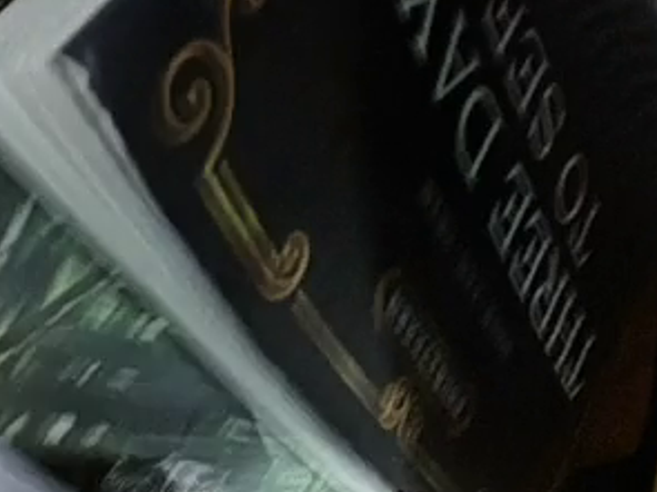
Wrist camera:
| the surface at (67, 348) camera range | 8cm |
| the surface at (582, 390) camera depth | 15cm |
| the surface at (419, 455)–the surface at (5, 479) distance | 7cm |
